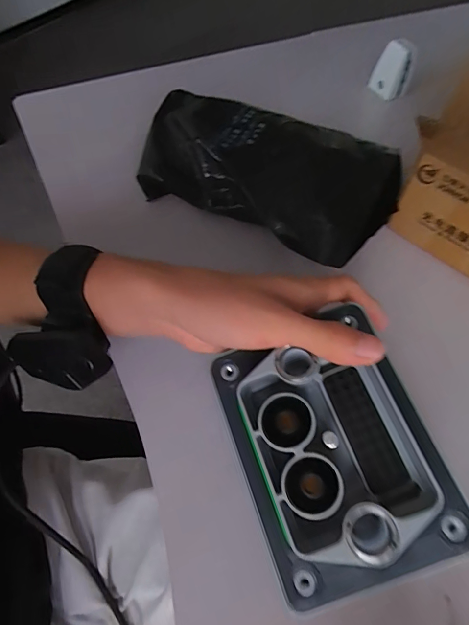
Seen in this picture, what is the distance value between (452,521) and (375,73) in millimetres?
533

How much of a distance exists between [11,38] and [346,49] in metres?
1.978

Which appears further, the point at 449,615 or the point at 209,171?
the point at 209,171

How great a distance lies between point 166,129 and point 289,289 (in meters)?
0.257

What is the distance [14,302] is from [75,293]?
0.068 meters

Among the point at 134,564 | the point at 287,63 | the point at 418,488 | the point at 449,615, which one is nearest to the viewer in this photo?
the point at 418,488

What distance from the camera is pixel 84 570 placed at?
1.028ft

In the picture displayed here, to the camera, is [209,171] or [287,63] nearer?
[209,171]

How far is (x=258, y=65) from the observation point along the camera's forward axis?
599 mm

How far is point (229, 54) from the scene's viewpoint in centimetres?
56.9

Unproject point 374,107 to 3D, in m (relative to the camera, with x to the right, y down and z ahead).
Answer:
(0.197, -0.288, 0.542)

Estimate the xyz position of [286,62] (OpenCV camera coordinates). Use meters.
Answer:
(0.082, -0.398, 0.613)

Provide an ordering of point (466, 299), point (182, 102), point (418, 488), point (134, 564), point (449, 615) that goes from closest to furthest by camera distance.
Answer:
1. point (418, 488)
2. point (449, 615)
3. point (134, 564)
4. point (466, 299)
5. point (182, 102)

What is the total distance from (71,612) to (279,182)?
0.397 metres

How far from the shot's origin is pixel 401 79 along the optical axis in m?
0.507

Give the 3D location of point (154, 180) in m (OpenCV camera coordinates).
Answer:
(-0.080, -0.132, 0.387)

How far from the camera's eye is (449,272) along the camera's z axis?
36.1 centimetres

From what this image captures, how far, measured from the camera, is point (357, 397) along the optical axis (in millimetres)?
255

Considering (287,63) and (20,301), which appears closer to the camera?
(20,301)

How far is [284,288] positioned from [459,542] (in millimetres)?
165

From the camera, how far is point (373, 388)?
229 mm

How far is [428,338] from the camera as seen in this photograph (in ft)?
1.257

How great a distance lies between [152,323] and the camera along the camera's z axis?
248mm
